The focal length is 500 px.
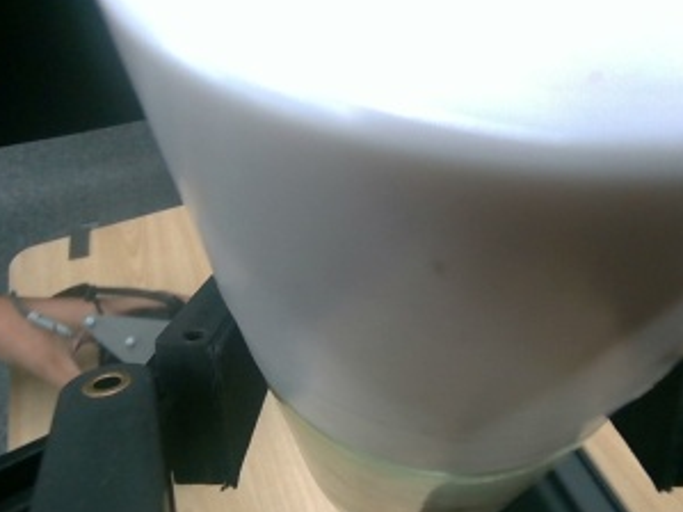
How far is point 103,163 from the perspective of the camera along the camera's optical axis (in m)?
1.608

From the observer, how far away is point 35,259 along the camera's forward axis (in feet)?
1.838

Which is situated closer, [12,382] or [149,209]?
[12,382]

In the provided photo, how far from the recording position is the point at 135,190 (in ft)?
4.991

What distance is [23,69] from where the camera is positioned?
1304mm

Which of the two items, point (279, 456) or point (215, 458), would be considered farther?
point (279, 456)

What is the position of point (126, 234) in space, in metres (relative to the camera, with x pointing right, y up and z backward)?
(-0.240, 0.025, -0.579)

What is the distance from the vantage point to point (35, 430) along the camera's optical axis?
0.444 m

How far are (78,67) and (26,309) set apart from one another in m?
1.203

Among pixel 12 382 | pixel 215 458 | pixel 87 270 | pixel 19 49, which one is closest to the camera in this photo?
pixel 215 458

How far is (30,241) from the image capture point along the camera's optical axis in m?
1.402

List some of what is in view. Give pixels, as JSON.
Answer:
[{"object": "white cap", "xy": [492, 204]}]

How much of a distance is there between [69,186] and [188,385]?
1.678 meters

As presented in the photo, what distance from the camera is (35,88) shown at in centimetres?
134.2

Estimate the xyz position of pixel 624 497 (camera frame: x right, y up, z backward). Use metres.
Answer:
(0.226, -0.192, -0.379)

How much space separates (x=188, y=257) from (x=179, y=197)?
1008 mm

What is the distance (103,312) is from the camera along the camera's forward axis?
366 mm

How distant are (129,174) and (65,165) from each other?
215mm
